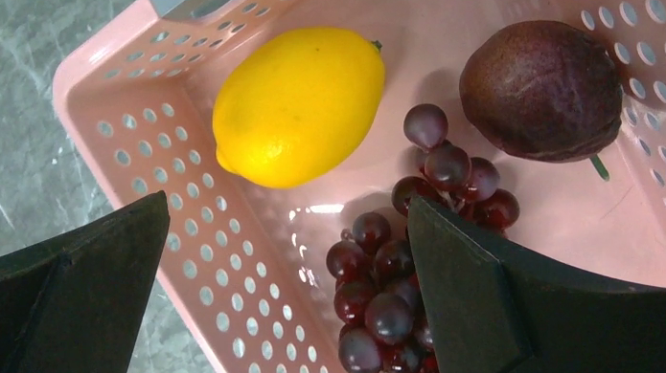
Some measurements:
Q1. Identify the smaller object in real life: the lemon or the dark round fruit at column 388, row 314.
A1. dark round fruit

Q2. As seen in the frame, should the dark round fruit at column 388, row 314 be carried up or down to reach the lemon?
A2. up

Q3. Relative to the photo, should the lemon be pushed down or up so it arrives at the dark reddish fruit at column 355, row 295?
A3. down

